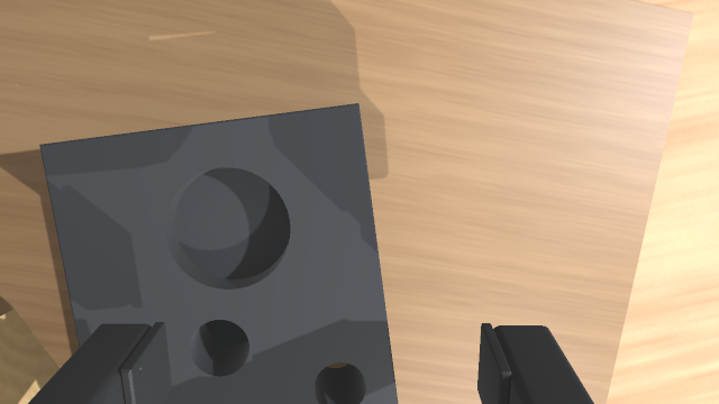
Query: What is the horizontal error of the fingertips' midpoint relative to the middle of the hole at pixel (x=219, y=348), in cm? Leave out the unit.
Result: 2.9
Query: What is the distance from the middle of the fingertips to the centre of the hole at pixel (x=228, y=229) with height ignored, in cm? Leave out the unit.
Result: 3.7
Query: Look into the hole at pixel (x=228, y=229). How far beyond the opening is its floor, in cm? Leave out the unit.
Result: 1.2
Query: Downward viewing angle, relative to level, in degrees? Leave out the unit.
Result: 82
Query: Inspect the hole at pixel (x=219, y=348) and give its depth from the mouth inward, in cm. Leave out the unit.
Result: 2.4
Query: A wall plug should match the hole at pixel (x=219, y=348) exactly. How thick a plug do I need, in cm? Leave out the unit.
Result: 1.6
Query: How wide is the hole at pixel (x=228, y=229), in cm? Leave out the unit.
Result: 3.4
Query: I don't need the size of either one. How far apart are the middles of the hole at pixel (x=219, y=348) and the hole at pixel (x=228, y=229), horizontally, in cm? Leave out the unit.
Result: 3.4
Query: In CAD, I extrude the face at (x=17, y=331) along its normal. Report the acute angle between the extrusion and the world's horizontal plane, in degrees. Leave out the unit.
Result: 0
